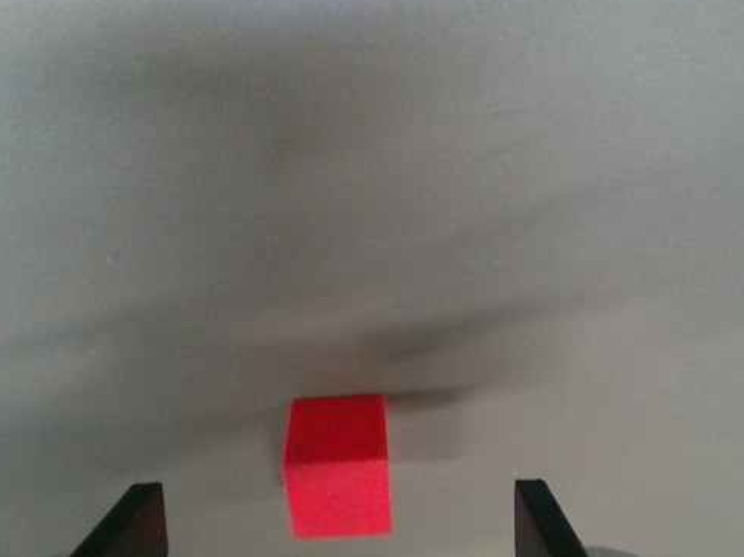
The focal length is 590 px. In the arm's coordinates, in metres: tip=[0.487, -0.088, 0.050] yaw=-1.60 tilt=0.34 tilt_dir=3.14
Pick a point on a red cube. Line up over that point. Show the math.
Red cube: at (337, 464)
Spot straight below the gripper: (346, 367)
Gap right in the image ≈ -0.003 m
Gap up in the image ≈ -0.016 m
Image right, in the arm's axes = (cos(yaw), sin(yaw)) = (cos(-1.60), sin(-1.60)) = (-0.029, -1.000)
Image up, in the arm's axes = (-sin(yaw), cos(yaw)) = (1.000, -0.029)
Move = gap right · image right + gap up · image up = -0.003 · (-0.029, -1.000) + (-0.016) · (1.000, -0.029) = (-0.016, 0.003) m
New position = tip + move = (0.487, -0.088) + (-0.016, 0.003) = (0.471, -0.085) m
Length of the move = √((-0.016)² + 0.003²) = 0.016 m
Lined up before the move (within 0.02 m)? 0.016 < 0.02, so yes
